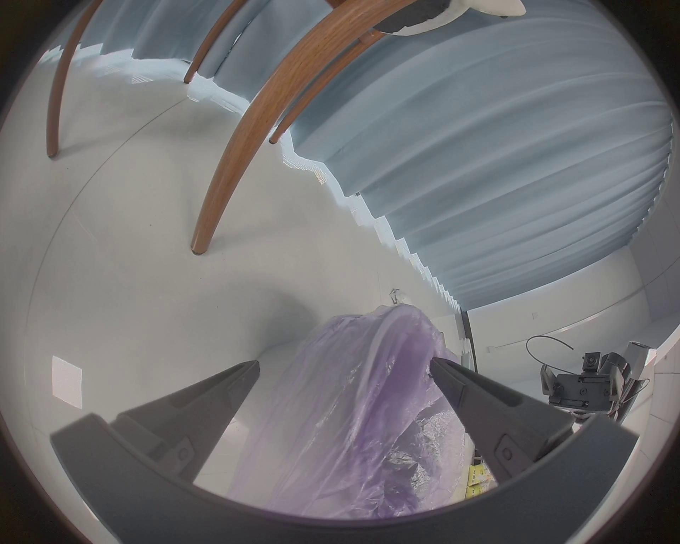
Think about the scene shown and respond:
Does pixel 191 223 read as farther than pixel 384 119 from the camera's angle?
No

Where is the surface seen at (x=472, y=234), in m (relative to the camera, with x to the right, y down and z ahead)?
(0.736, -0.212, 0.874)

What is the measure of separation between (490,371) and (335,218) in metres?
2.762

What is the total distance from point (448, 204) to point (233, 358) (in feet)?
2.924

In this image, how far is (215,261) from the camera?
0.895 ft

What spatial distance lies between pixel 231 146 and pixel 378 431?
24.3cm

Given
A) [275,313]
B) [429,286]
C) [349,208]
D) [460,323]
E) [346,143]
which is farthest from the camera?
[460,323]

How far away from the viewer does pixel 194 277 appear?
23.8 cm

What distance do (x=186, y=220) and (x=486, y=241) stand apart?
131.3 cm

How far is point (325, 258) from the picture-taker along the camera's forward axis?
1.614ft

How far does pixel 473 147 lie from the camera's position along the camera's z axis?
1.502ft

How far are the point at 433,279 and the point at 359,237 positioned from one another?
3.284 ft

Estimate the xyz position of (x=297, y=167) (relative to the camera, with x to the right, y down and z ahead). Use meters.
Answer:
(-0.135, -0.338, 0.531)

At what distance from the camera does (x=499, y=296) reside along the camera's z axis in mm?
1841

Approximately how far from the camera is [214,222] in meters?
0.201

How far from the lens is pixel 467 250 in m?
1.011

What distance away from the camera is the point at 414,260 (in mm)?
1143

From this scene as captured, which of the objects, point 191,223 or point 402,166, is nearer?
point 191,223

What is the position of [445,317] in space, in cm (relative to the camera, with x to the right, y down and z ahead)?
(88.0, 37.3, 139.3)

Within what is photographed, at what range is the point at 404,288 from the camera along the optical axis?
0.860 meters

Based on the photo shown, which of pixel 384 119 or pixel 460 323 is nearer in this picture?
pixel 384 119

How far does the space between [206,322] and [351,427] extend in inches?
10.12

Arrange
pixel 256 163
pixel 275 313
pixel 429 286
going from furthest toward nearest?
1. pixel 429 286
2. pixel 256 163
3. pixel 275 313
